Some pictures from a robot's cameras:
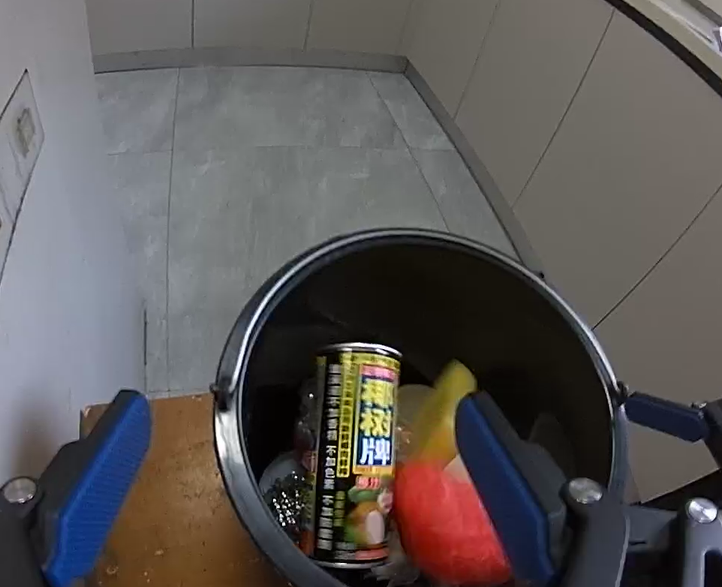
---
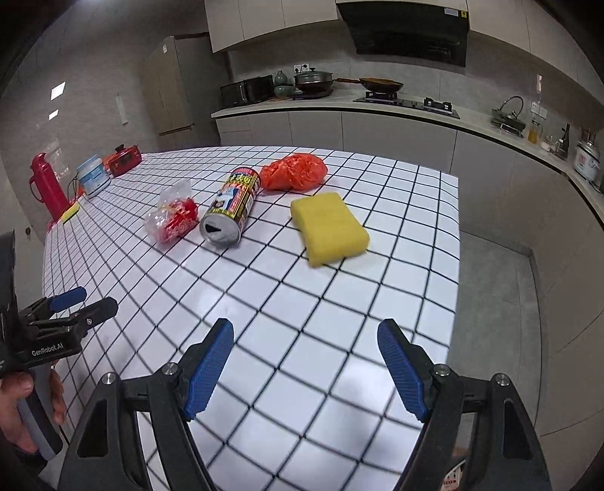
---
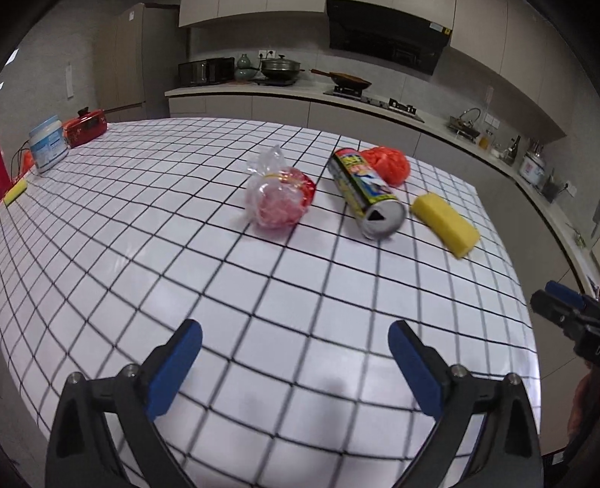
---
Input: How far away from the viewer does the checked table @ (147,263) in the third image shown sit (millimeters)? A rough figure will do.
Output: 182 millimeters
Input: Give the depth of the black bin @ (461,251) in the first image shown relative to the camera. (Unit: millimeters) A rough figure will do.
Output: 293 millimeters
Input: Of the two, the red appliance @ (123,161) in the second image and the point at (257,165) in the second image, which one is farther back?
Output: the red appliance @ (123,161) in the second image
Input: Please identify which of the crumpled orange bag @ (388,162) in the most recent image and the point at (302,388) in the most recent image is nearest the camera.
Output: the point at (302,388) in the most recent image
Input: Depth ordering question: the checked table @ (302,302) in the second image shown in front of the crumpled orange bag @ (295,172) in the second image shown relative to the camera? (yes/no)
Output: yes
